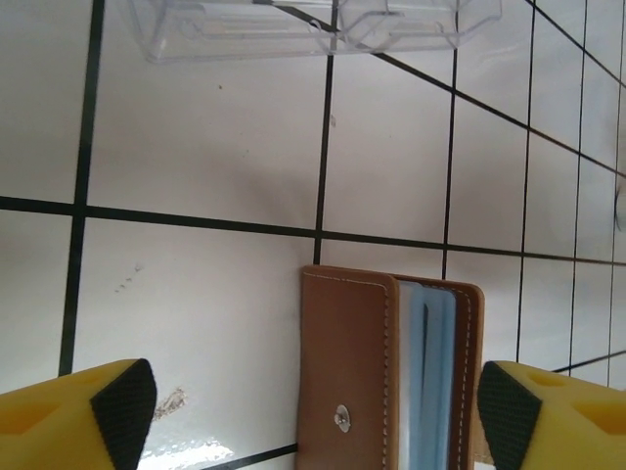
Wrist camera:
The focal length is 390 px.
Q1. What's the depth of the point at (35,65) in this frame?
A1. 0.121 m

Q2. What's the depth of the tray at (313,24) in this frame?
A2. 0.181 m

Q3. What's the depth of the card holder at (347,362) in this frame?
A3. 0.155 m

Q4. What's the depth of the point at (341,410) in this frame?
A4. 0.158 m

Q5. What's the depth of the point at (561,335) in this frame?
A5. 0.344 m

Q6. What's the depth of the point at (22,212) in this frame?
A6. 0.119 m

